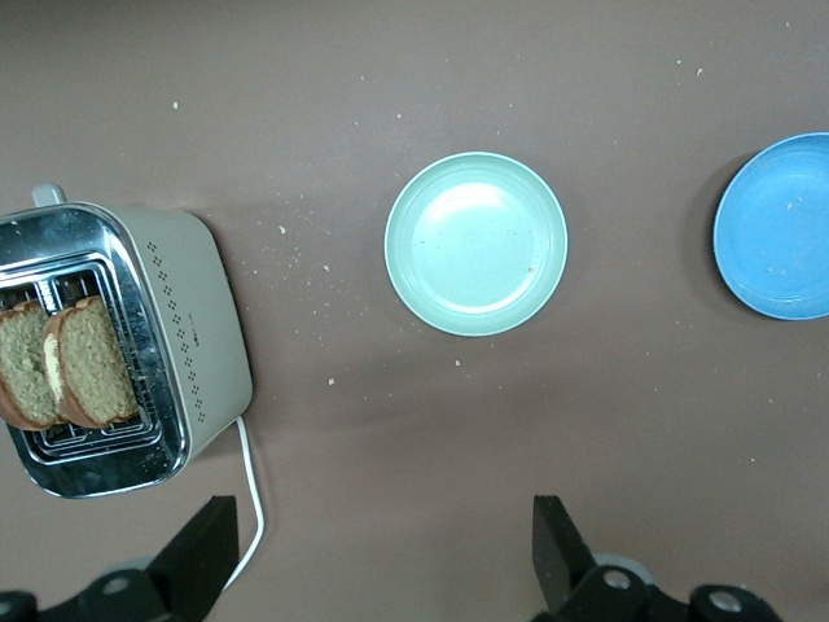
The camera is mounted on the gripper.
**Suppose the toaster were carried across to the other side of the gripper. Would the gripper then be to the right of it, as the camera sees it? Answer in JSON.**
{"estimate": "no"}

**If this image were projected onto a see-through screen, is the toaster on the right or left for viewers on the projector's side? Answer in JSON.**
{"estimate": "left"}

